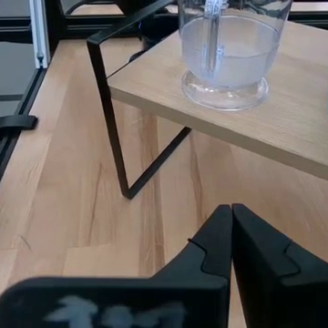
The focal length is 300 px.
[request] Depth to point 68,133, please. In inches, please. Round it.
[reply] I'd estimate 17 in.
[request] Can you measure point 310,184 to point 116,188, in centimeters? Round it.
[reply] Roughly 23 cm.
